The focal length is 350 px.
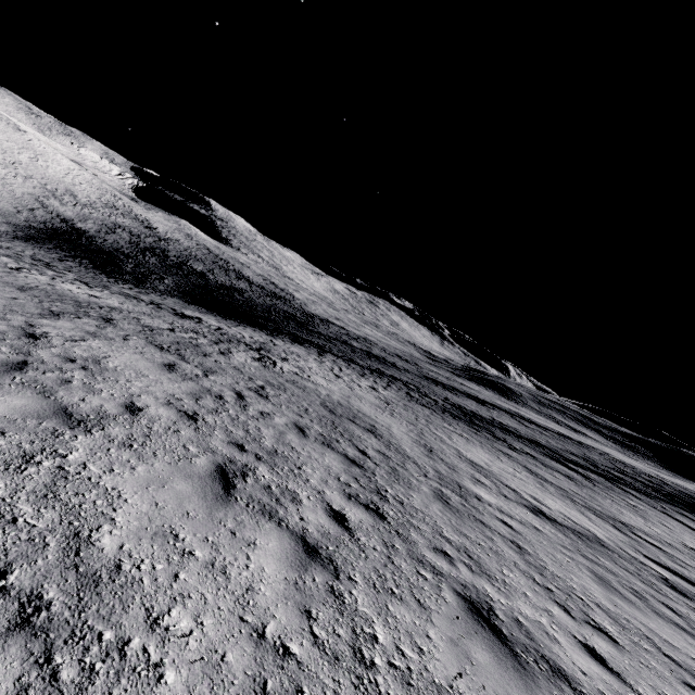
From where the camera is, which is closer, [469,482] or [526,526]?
[526,526]

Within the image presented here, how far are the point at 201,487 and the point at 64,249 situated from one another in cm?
6940

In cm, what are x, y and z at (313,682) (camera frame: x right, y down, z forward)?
(-28, 275, 285)

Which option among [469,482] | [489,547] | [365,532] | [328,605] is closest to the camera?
[328,605]

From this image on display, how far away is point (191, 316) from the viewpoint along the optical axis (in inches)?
1152

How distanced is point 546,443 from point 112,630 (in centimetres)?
3461

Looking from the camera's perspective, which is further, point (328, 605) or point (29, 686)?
point (328, 605)

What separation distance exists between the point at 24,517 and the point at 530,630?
247 inches

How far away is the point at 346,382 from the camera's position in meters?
23.7

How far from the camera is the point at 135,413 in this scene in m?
6.15

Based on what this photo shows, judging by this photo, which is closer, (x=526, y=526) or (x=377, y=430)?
(x=526, y=526)

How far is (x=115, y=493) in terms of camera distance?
13.0 ft

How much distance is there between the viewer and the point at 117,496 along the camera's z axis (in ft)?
12.9

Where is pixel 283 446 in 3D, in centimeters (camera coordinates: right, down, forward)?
(-139, 217, 761)

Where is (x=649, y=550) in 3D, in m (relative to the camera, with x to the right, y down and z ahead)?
(11.62, 7.78, 13.35)

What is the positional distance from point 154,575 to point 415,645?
2.78 meters

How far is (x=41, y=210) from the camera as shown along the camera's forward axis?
220 ft

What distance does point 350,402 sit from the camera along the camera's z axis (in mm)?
16906

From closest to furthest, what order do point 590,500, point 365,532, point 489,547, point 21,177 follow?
1. point 365,532
2. point 489,547
3. point 590,500
4. point 21,177

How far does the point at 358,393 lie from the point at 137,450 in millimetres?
16528

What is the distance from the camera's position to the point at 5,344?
6.64 meters

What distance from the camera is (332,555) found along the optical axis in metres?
4.62

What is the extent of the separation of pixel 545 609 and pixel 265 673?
511cm
